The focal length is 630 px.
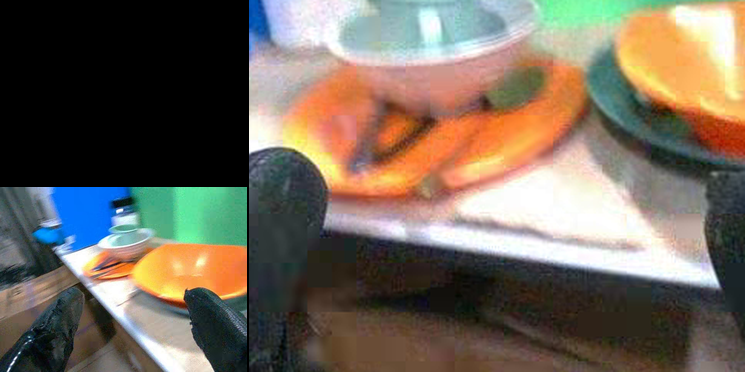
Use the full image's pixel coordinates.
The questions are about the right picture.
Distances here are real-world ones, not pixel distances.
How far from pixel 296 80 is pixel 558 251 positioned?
1.032ft

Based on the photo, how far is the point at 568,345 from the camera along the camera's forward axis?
1.553 ft

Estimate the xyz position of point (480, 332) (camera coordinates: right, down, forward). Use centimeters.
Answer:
(-1.4, 11.3, 49.2)

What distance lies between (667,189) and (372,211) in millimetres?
158

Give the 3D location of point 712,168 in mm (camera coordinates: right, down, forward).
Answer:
(117, -10, 348)

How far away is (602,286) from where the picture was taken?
29.3cm

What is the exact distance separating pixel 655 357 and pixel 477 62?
25.0cm

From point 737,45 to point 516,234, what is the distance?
0.200 m

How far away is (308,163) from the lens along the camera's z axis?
0.304 ft

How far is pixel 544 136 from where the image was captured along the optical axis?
0.379 meters

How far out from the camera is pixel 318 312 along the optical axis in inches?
20.97

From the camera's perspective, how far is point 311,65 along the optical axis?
1.776ft

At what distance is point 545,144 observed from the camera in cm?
37.2

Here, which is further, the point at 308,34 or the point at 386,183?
the point at 308,34

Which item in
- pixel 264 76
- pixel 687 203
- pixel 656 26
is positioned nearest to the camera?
pixel 687 203

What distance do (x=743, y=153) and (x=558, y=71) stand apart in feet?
0.580

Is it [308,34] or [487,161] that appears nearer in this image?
[487,161]

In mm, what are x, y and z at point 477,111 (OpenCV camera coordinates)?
(-14, -50, 422)

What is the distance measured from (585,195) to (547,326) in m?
0.178

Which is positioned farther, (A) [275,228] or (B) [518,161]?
(B) [518,161]

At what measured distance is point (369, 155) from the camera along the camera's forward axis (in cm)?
38.4

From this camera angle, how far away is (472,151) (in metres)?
0.375

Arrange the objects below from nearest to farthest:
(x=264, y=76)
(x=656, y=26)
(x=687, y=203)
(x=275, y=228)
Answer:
1. (x=275, y=228)
2. (x=687, y=203)
3. (x=656, y=26)
4. (x=264, y=76)
